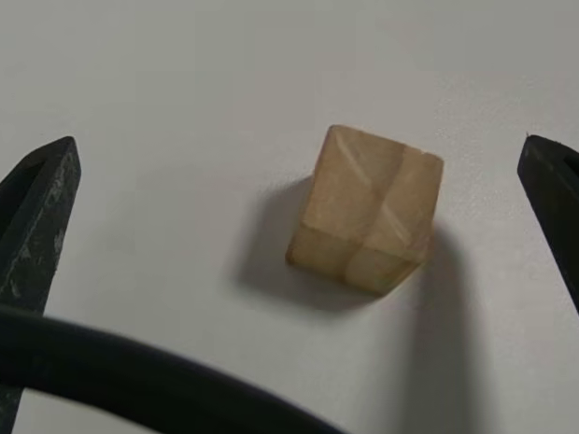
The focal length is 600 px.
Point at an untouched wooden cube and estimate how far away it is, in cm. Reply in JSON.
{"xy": [364, 231], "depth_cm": 11.9}
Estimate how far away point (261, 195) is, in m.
0.15
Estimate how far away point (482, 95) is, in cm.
16.8
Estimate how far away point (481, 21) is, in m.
0.18
